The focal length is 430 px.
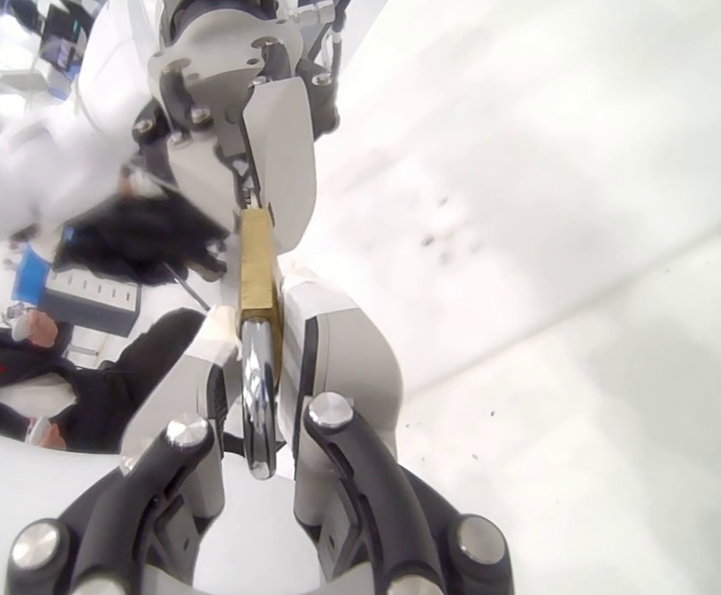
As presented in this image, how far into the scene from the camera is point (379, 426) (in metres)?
0.094

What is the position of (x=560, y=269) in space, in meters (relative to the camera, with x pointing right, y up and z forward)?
(0.116, 0.016, 0.278)

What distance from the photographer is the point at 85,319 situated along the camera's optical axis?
292.4cm

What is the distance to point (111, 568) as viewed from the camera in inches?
2.16

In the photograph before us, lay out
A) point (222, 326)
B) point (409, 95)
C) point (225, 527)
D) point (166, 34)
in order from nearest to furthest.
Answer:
point (222, 326), point (166, 34), point (225, 527), point (409, 95)

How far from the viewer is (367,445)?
8.2cm

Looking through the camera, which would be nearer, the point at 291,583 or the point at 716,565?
the point at 716,565

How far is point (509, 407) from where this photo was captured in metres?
0.274

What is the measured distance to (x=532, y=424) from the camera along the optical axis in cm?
26.2

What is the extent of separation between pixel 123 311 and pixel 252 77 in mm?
3401

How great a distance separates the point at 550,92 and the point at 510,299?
5.77 inches

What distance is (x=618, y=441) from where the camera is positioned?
0.751 feet

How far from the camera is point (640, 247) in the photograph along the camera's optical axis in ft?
0.820

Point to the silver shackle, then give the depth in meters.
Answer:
(258, 394), 0.102 meters

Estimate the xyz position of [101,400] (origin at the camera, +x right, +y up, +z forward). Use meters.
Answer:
(-0.686, -0.275, 1.013)

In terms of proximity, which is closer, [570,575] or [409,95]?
[570,575]

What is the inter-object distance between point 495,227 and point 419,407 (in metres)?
0.138

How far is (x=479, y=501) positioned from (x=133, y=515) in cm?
24.8
